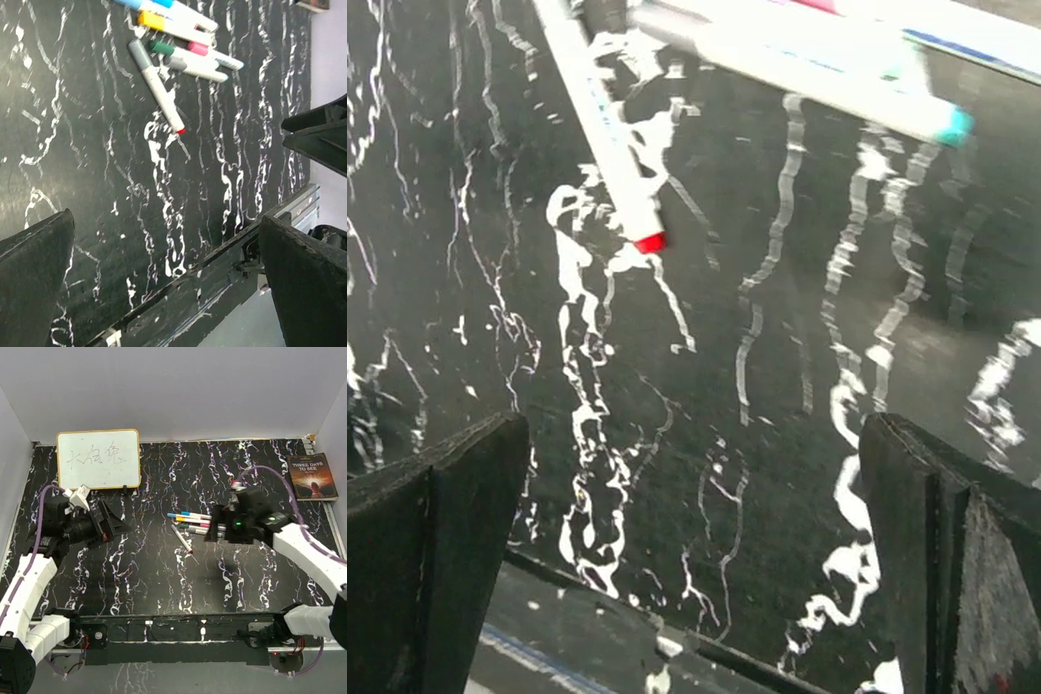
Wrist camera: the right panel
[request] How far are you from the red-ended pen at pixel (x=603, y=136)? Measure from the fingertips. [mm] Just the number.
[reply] 151
